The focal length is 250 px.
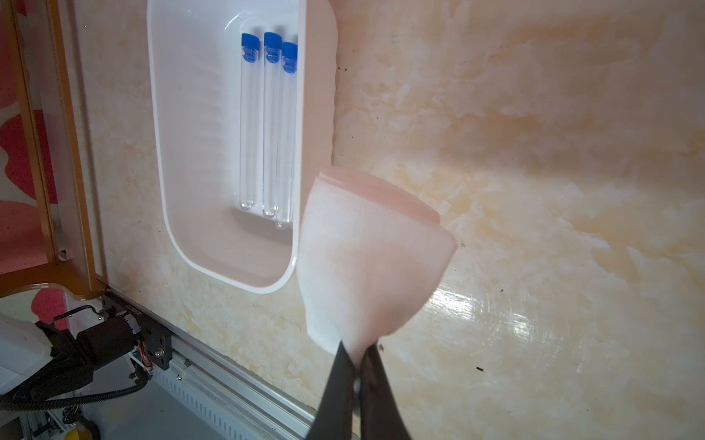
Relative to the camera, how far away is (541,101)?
15.9 centimetres

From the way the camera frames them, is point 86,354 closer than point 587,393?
No

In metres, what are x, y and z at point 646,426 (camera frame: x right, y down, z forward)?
(0.193, 0.132, 0.163)

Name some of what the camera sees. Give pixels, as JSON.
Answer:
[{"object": "white cloth", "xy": [366, 259]}]

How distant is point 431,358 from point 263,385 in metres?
0.236

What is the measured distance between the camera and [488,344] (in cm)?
19.7

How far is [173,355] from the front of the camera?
0.415 meters

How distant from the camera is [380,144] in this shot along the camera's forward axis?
0.681 ft

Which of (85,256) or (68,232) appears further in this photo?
(68,232)

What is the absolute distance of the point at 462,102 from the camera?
0.178 metres

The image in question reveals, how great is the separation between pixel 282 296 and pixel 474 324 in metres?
0.199

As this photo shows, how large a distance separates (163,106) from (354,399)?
27.2cm

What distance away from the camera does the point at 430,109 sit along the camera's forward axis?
7.37 inches

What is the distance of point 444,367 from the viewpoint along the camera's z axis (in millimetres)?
215

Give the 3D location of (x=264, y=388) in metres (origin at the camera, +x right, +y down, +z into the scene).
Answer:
(-0.119, 0.218, 0.327)

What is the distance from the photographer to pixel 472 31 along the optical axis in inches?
6.66

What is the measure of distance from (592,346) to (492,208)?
10.9cm
